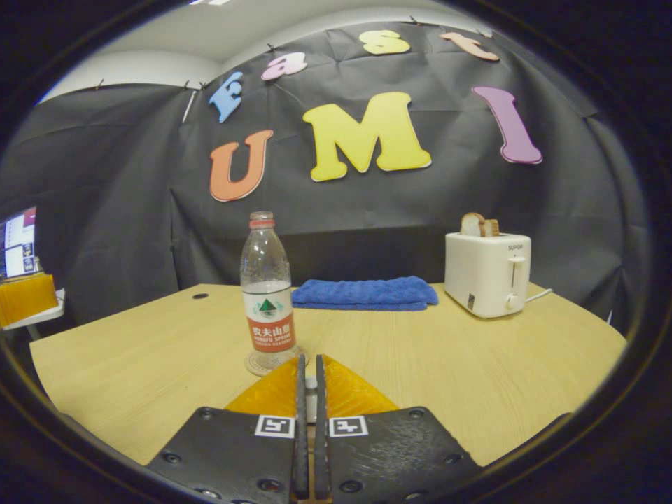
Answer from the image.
What's the range from the camera to the spot at pixel [318, 351]? Reply in plain English. -> I'd estimate 0.312 m.
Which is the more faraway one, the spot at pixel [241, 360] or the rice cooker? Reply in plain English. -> I can't see the rice cooker here.
Locate the toaster and estimate the distance from the camera (metres). -> [486, 273], 0.353 m
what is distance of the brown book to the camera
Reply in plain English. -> This image doesn't seem to have a brown book in it.
Could you estimate how far the blue towel is from the camera? Reply in plain English. -> Looks like 0.559 m.
